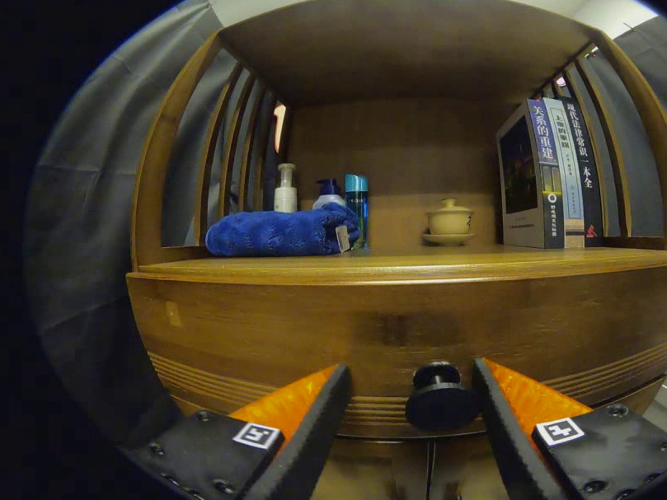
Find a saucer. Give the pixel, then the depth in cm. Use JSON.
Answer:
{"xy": [448, 240], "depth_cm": 45.0}

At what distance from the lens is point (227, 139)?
41.2 cm

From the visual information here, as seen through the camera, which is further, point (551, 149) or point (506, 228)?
point (506, 228)

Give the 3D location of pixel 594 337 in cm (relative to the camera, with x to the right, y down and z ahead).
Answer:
(17.4, 7.1, 11.0)

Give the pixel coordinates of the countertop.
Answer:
(413, 264)

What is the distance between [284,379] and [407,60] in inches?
22.30

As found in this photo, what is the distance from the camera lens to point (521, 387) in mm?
85

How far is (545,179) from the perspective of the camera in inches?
10.30

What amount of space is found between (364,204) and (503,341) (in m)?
0.45

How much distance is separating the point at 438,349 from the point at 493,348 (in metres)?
0.04

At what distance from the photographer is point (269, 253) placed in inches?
12.51

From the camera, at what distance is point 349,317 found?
15.3 centimetres

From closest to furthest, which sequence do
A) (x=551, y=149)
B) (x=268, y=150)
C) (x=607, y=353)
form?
1. (x=607, y=353)
2. (x=551, y=149)
3. (x=268, y=150)

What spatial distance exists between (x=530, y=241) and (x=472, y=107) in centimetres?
44.1

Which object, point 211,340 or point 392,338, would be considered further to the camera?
point 211,340

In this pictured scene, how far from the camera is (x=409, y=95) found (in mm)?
510

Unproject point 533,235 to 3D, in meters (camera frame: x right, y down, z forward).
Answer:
(0.275, -0.028, 0.301)

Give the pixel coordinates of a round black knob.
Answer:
(441,399)

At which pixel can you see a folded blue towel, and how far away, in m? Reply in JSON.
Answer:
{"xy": [281, 234], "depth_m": 0.314}

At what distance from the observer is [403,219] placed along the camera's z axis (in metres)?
0.58

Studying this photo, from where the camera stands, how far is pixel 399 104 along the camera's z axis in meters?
0.55
